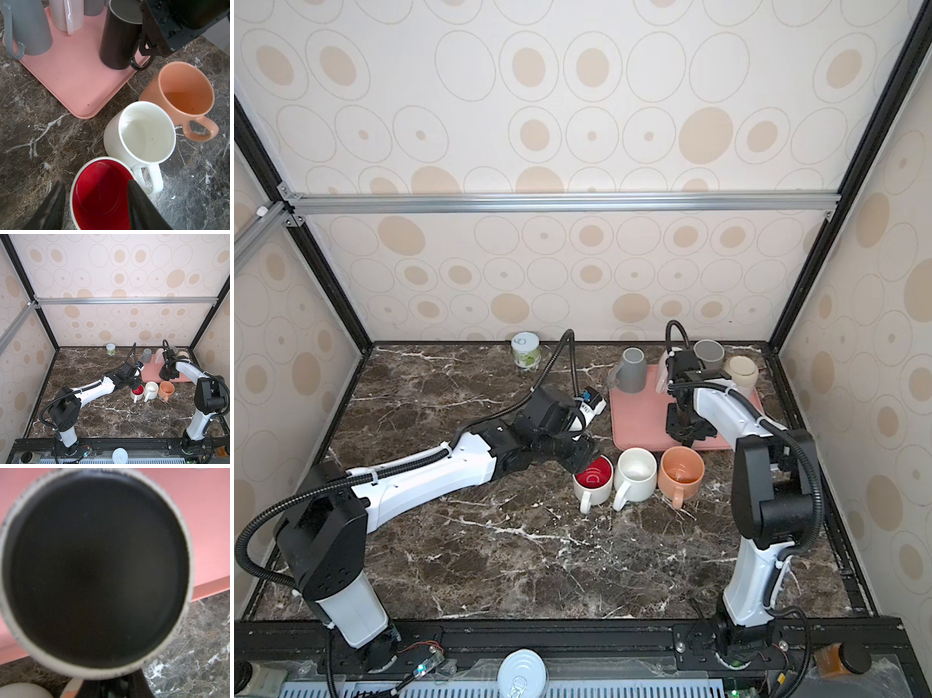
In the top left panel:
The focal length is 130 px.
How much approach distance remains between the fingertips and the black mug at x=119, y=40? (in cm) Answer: 20.4 cm along the approach axis.
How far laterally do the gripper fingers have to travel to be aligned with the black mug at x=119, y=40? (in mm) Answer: For the black mug at x=119, y=40: 44 mm right.
